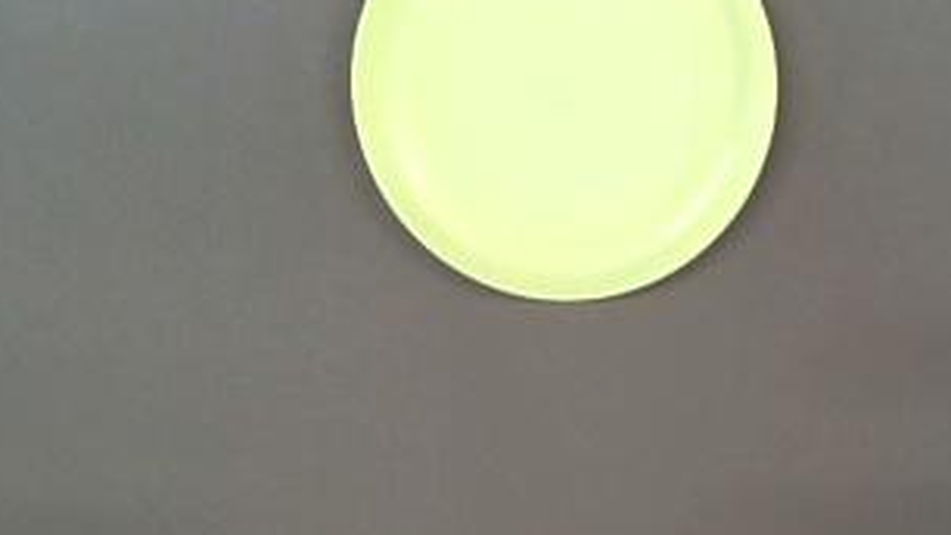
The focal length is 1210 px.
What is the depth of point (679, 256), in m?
0.546
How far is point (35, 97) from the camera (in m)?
0.534
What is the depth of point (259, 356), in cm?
56.8
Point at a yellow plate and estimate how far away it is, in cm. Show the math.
Position in the image: (567, 60)
Edge pixels: (352, 83), (775, 83)
Size in the image = 775 - 352 = 423 px
True size ≈ 18.4 cm
Depth = focal length × true size / size in the image = 1210 × 18.4 / 423 = 52.6 cm
